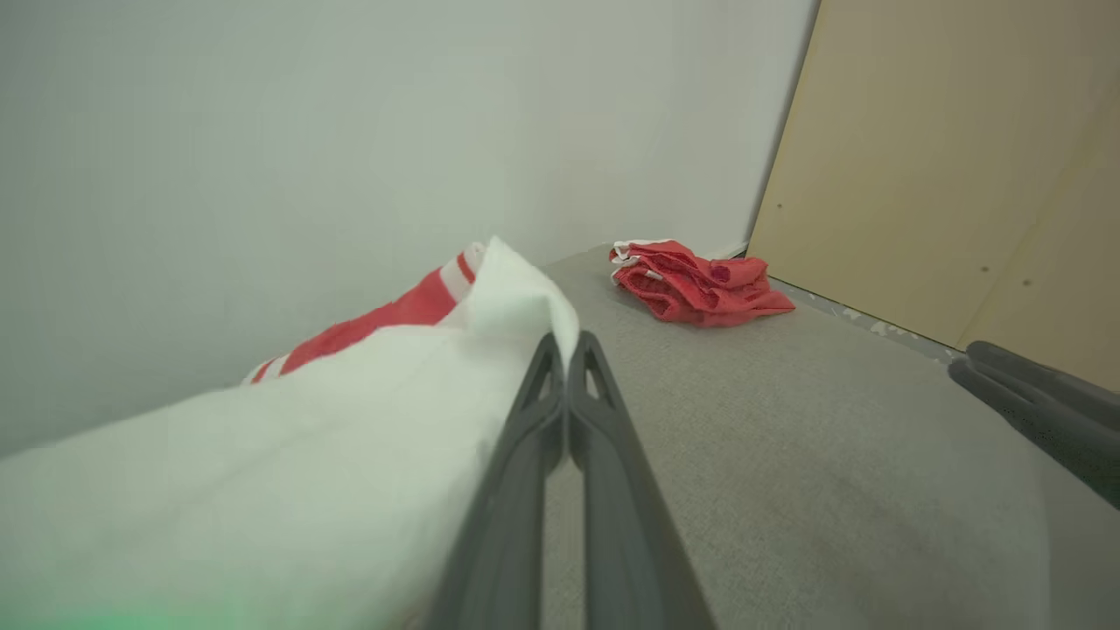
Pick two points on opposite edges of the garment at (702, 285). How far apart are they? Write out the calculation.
Physical size ≈ 20.2 cm
Edges: (614, 271), (789, 300)
Apparent size = √((789 - 614)² + (300 - 271)²) = 177 px
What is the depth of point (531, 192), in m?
0.634
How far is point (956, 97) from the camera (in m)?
0.862
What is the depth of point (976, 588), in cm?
23.0
